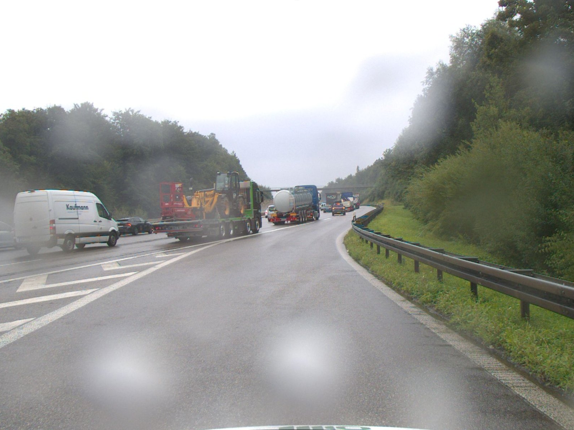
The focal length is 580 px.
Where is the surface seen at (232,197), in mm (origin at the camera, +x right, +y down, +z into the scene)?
(-3113, -971, 33238)

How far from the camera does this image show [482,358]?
613 centimetres

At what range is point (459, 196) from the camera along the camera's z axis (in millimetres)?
28423

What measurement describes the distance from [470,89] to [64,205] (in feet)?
109

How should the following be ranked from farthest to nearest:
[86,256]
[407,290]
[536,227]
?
[86,256]
[536,227]
[407,290]

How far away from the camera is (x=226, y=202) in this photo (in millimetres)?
32219

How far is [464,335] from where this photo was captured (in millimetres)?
7216

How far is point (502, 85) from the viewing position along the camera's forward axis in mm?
18421

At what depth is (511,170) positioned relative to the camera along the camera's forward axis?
18.3 meters

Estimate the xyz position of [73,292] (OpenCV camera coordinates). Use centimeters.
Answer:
(-404, 141, 1103)

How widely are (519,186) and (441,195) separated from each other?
13526mm

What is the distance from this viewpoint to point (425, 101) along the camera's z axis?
165 feet

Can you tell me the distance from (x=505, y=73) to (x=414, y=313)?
35.8 ft

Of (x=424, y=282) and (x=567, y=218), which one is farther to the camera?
(x=567, y=218)

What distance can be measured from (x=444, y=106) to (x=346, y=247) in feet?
94.0

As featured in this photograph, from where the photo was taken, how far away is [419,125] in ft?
156

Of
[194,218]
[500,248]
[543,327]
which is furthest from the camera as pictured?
[194,218]

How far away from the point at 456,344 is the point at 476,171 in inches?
548

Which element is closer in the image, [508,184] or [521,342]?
[521,342]

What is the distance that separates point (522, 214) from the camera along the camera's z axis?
55.1 feet

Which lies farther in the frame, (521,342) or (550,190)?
(550,190)

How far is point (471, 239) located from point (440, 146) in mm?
23410

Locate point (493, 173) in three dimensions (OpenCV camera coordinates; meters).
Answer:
(6.80, -1.31, 18.98)
